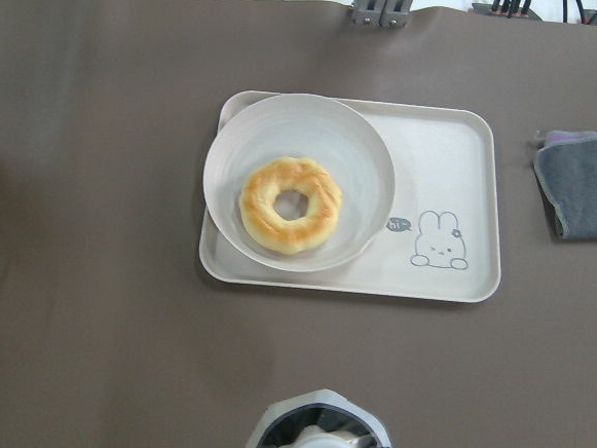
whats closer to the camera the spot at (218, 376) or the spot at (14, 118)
the spot at (218, 376)
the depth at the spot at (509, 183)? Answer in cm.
53.6 cm
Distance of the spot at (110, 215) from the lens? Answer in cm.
49.5 cm
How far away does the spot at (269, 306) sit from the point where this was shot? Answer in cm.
47.6 cm
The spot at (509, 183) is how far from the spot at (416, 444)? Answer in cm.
29.3 cm
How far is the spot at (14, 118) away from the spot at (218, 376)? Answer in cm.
36.1 cm
